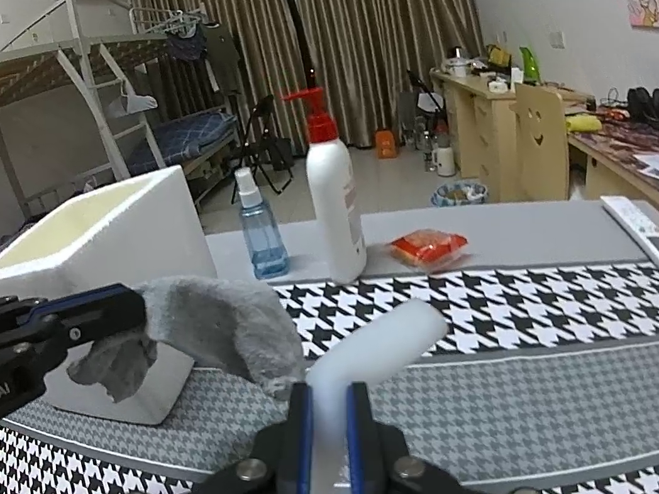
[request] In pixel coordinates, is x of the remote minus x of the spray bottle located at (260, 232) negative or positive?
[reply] Positive
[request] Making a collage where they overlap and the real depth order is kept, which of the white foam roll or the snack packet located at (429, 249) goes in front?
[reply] The white foam roll
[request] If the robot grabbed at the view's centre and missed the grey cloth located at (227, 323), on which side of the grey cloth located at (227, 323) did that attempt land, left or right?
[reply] Right
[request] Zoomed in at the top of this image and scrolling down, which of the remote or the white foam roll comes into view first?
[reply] The remote
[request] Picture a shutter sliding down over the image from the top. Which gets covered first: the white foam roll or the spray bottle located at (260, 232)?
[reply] The spray bottle
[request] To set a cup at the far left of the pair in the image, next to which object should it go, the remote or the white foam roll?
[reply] The white foam roll
